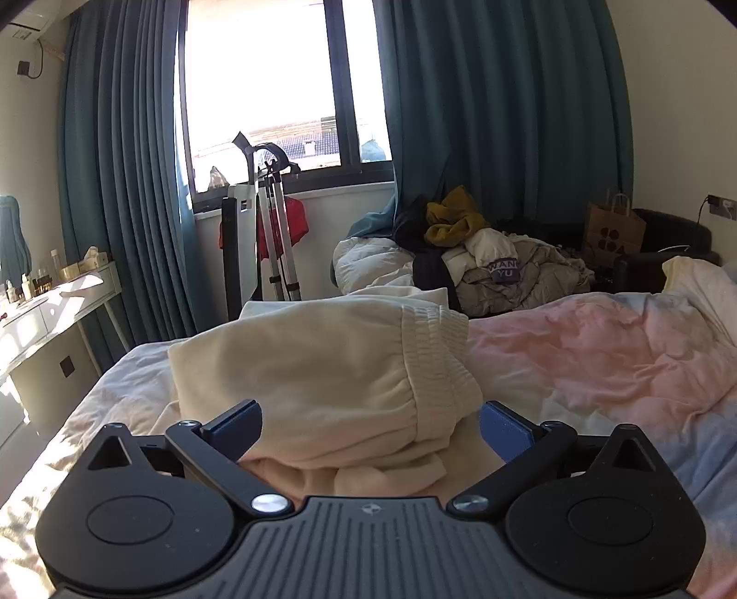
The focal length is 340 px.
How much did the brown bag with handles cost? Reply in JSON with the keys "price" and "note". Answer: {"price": null, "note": "The photo can't show what the bag cost."}
Guess how far the folded cream garment seen at <322, 368> is from the lens. In m, please. Answer: 0.30 meters
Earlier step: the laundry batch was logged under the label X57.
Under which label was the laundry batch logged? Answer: X57
How far away does the paper bag seen at <612, 230> sit from the point where this was shot in m? Answer: 1.24 meters
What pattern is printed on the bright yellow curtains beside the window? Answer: The curtains are blue, not yellow.
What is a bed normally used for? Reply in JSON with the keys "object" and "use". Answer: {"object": "bed", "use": "sleeping or resting on"}
